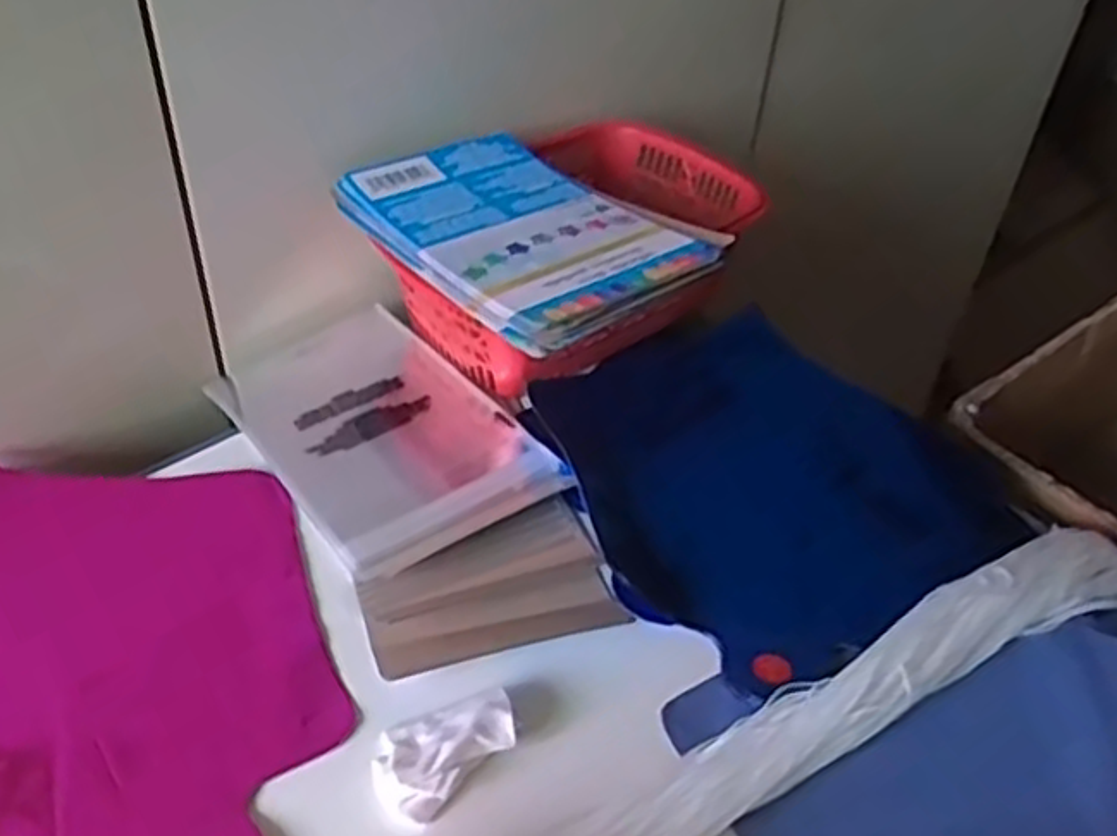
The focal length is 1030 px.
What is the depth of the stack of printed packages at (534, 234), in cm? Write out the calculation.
Edge pixels: (348, 172), (649, 303)
Real size ≈ 17.0 cm
Size in the image = √((649 - 348)² + (303 - 172)²) = 328 px
Distance from the camera = focal length × real size / size in the image = 1030 × 17.0 / 328 = 53.4 cm
